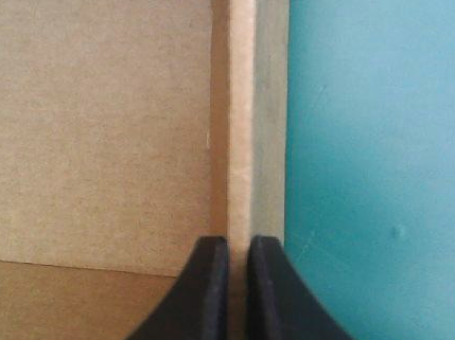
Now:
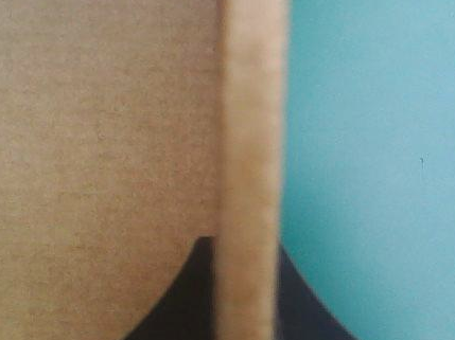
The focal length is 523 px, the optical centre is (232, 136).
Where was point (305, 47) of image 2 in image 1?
out of view
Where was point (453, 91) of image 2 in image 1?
out of view
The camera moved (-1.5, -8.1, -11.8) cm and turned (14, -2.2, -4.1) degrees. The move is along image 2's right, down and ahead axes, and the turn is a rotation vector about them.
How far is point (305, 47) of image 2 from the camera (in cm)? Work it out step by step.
Same point in image 1: out of view, so can't triangulate
Depth by eye ~ 40.0 cm
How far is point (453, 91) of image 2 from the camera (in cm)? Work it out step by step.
Same point in image 1: out of view, so can't triangulate
Depth by eye ~ 36.5 cm
